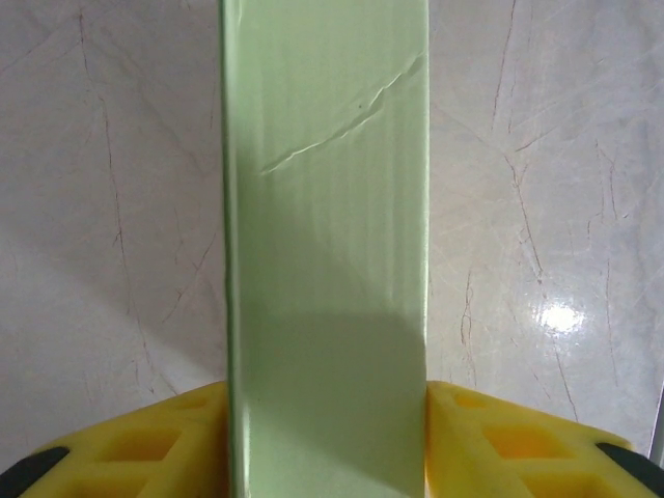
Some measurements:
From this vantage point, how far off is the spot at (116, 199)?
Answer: 18.5 cm
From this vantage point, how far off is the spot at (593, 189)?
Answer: 17.5 cm
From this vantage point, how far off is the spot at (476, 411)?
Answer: 7.5 cm
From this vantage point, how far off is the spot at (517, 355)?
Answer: 18.3 cm
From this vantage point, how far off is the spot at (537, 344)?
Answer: 18.2 cm
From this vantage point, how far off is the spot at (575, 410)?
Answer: 18.4 cm
